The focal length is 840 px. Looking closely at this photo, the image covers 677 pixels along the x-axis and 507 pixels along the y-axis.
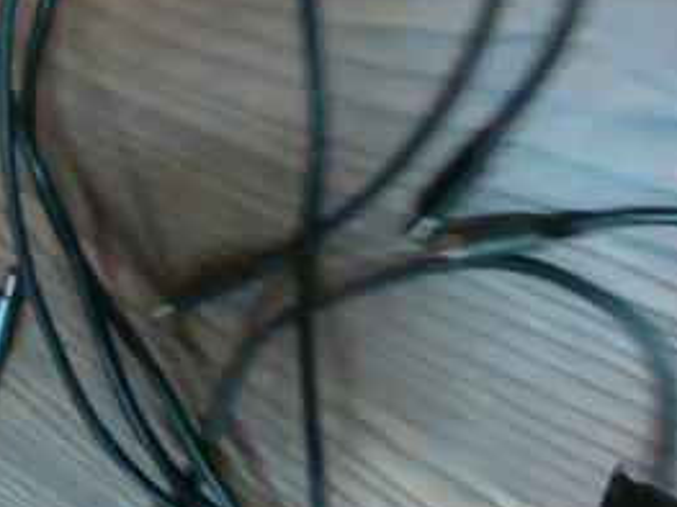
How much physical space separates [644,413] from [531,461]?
0.114 feet

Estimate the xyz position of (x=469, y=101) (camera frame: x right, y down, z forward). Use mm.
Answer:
(37, -44, 248)

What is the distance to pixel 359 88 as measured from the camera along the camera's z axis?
0.247 m

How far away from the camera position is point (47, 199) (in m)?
0.249

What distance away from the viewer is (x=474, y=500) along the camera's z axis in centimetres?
26.3

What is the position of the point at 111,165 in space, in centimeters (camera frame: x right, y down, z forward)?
(-7.0, -2.7, 24.9)

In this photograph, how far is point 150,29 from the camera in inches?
9.63

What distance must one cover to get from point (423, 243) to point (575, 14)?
7.7cm

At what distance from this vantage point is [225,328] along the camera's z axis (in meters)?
0.256

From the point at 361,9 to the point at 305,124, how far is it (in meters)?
0.037

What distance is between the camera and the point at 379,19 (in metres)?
0.245

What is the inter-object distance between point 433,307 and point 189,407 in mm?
81

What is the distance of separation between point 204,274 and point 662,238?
5.19 inches

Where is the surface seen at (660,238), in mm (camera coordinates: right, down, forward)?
(89, -5, 253)

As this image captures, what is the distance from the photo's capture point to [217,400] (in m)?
0.258

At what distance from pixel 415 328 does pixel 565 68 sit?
0.085 meters

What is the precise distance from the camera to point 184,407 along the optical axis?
0.849 feet

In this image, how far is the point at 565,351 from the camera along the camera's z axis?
0.844ft
